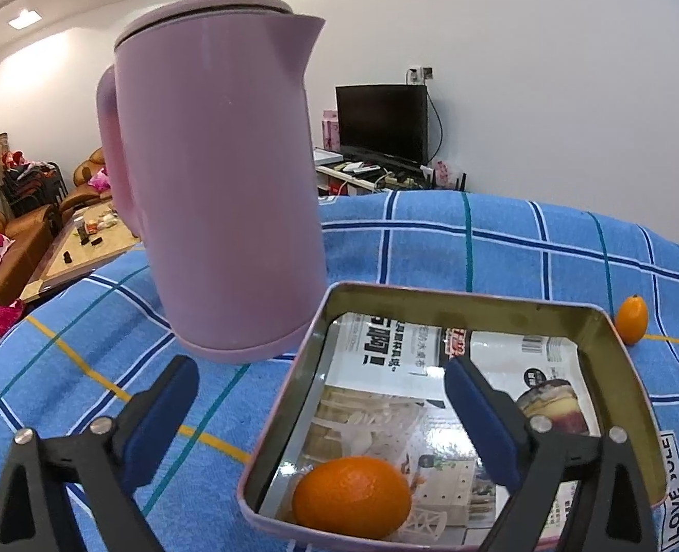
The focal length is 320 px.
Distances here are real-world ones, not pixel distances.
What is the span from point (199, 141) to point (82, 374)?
0.626 feet

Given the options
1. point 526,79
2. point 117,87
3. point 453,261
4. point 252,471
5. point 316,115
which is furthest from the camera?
point 316,115

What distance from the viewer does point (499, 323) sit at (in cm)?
19.9

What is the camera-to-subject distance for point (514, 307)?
0.187 metres

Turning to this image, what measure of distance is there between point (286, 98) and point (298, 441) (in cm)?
18.9

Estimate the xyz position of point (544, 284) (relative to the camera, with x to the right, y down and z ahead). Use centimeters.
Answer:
(18.7, 0.8, 24.4)

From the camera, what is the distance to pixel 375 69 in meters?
1.732

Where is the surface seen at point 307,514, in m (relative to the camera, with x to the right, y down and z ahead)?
(-0.010, 0.089, 0.093)

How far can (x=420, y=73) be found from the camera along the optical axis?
1.455 meters

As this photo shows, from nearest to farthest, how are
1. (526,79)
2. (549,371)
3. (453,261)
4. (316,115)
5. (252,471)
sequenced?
(252,471)
(549,371)
(453,261)
(526,79)
(316,115)

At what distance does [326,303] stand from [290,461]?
94 mm

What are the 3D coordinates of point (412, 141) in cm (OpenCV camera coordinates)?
(40.8, -73.0, 159.0)

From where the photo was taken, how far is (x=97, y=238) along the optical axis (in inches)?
47.36

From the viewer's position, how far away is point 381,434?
0.523 ft

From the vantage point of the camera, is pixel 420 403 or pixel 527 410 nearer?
pixel 527 410

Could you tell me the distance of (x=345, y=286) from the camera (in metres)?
0.204

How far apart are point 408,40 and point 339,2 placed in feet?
2.596

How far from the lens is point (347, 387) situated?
18.8 centimetres

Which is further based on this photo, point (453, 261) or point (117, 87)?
point (453, 261)

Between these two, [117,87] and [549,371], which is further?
[549,371]

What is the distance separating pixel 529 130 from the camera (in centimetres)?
112.5

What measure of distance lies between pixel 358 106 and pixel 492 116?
0.877m

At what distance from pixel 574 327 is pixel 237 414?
0.239 meters
